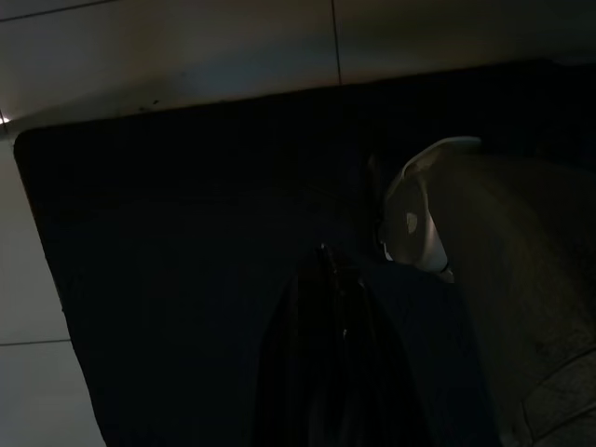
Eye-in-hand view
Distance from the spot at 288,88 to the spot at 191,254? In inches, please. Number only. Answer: 12
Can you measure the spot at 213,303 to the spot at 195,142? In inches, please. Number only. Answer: 11
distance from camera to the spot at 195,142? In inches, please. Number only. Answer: 24
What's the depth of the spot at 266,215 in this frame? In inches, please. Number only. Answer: 24
